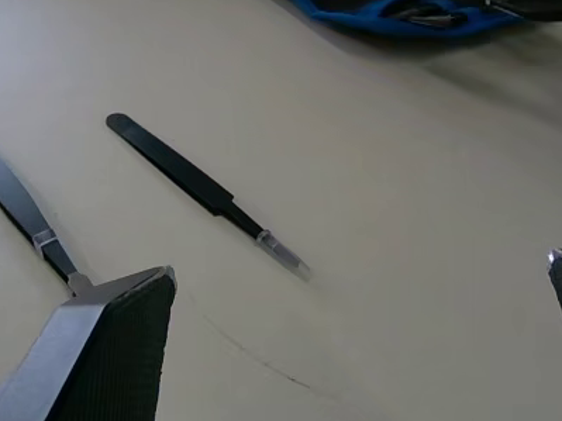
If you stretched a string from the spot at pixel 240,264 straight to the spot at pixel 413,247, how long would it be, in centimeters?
6.3 centimeters

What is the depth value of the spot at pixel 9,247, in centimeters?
17.9 centimeters

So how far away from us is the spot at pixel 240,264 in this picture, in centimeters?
18.6 centimeters

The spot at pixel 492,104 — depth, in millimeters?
278 millimeters

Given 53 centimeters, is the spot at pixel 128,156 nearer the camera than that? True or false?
true

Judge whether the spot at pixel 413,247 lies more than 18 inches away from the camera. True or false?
false

